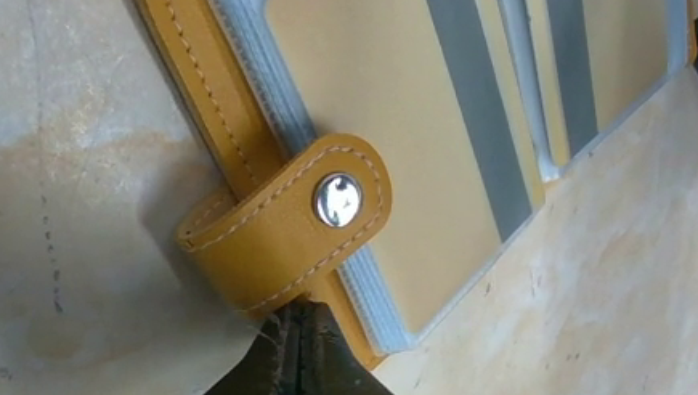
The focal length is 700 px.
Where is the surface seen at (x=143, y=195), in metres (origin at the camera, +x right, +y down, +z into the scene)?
(-0.037, 0.000, 0.122)

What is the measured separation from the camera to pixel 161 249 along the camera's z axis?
0.418 feet

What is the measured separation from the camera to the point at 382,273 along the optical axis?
14.8 centimetres

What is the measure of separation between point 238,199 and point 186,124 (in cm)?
1.7

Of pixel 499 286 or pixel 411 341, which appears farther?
pixel 499 286

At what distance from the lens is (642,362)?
28.8 cm

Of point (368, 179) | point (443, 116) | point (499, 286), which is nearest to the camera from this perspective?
point (368, 179)

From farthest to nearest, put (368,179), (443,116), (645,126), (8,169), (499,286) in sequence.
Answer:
1. (645,126)
2. (499,286)
3. (443,116)
4. (368,179)
5. (8,169)

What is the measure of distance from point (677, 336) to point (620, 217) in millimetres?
96

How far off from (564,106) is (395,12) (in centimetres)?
6.9

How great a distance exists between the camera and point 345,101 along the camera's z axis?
13.3cm

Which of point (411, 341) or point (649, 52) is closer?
point (411, 341)

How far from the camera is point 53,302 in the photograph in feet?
0.379

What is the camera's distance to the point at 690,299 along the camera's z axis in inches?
11.89

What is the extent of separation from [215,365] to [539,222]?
11.1 centimetres

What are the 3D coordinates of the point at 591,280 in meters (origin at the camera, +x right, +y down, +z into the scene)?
(0.082, 0.028, 0.240)

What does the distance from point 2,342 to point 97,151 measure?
0.118ft

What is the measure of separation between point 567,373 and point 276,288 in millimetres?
156

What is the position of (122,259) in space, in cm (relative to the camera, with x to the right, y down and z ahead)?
(-4.1, 1.1, 12.2)

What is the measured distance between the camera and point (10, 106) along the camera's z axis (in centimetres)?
10.4

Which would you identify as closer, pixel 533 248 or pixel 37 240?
pixel 37 240

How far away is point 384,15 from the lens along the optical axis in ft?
0.443

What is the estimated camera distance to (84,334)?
12.1 cm
